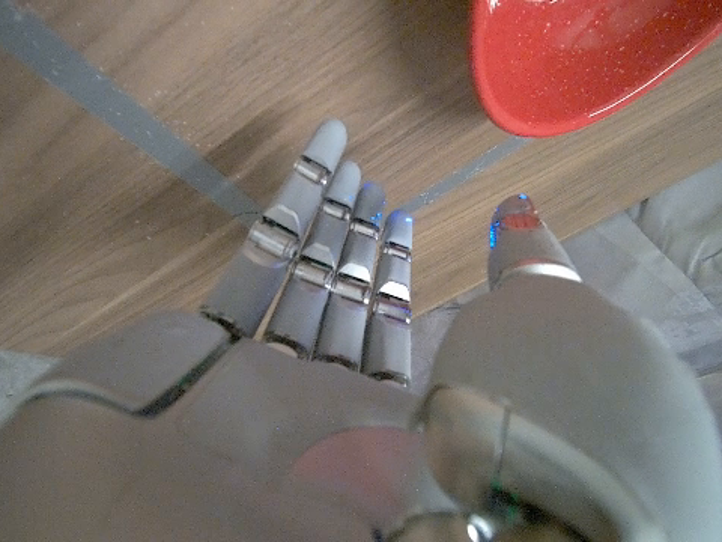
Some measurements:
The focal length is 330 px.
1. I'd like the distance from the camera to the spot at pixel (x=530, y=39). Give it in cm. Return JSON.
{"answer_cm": 18.1}
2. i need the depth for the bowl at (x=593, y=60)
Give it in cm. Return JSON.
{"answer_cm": 18.9}
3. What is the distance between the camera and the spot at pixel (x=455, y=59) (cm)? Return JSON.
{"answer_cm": 19.4}
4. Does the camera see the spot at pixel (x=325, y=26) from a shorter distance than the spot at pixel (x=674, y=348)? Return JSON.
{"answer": true}
